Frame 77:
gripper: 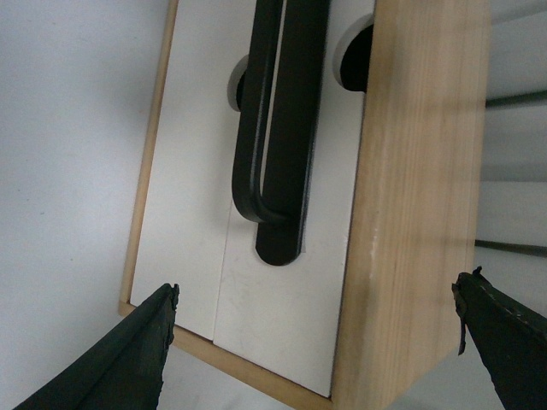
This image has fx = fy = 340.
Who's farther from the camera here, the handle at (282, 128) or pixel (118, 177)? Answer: Pixel (118, 177)
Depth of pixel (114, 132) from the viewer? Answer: About 274 mm
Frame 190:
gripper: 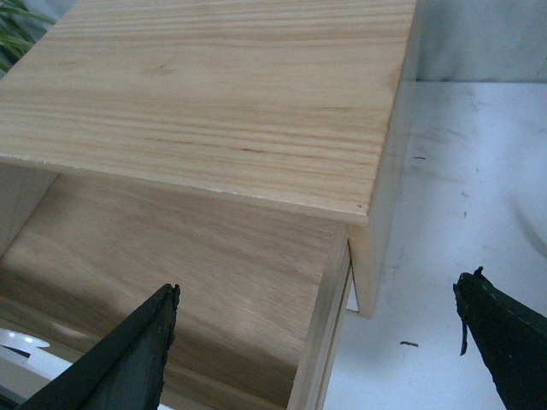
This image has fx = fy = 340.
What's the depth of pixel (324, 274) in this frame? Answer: About 173 mm
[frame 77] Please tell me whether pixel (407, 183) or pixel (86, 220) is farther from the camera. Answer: Pixel (86, 220)
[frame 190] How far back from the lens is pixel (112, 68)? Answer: About 280 mm
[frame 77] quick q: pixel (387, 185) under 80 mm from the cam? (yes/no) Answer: No
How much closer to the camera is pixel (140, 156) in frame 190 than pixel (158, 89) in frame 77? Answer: 78 mm
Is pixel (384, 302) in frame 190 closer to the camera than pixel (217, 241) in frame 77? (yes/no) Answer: No
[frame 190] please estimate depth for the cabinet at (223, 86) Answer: About 228 mm
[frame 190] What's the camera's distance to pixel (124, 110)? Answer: About 242 mm
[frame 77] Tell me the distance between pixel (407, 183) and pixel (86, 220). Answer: About 230 mm
